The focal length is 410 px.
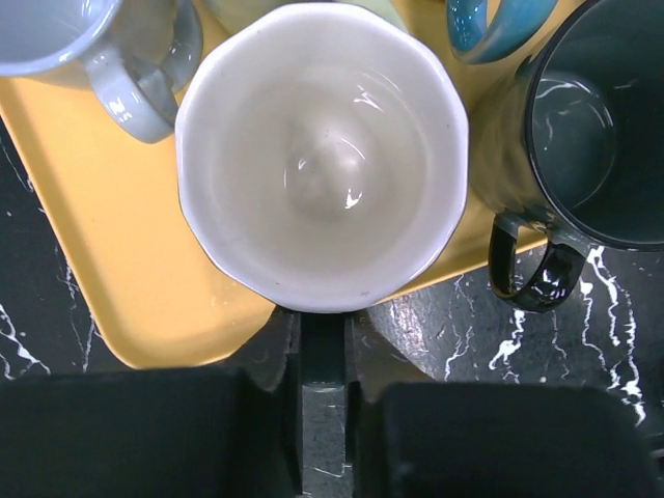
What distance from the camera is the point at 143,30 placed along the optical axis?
0.137 metres

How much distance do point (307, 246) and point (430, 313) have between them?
0.133 m

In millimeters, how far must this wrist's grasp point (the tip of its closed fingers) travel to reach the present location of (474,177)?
111

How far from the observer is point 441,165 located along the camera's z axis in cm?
11.4

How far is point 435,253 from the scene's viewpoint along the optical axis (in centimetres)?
11.4

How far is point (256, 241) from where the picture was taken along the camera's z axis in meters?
0.119

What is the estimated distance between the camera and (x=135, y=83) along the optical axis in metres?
0.136

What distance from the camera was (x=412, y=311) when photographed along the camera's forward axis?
233 millimetres

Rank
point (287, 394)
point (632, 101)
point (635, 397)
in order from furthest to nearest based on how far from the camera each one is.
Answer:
point (632, 101) → point (287, 394) → point (635, 397)

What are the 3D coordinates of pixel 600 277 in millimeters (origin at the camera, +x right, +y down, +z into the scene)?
(154, 14, 231)

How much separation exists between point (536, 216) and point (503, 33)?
0.067 m

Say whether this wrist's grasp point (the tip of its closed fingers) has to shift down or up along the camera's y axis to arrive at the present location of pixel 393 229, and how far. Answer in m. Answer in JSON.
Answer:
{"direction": "up", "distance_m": 0.026}

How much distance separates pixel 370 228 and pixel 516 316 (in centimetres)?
15.3

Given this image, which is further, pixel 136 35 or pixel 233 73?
pixel 136 35

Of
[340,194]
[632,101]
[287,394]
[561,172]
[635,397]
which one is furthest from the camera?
[561,172]

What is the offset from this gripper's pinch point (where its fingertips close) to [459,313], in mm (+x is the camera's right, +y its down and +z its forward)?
(75, 16, 84)

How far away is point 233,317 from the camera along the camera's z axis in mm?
231

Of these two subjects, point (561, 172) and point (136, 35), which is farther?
point (561, 172)

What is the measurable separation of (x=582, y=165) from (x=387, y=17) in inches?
5.35

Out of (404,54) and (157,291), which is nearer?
(404,54)

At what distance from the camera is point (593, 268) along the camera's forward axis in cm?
23.0

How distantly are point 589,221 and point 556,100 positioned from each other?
0.067 metres

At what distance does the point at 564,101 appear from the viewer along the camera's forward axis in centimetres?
20.7

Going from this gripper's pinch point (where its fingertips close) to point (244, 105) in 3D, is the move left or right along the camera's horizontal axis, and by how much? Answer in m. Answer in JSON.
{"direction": "left", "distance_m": 0.023}

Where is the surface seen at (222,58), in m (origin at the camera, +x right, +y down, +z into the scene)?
(-0.029, -0.050, 0.104)

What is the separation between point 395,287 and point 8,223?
0.233 metres

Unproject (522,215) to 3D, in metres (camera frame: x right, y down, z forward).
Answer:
(0.080, -0.016, 0.170)
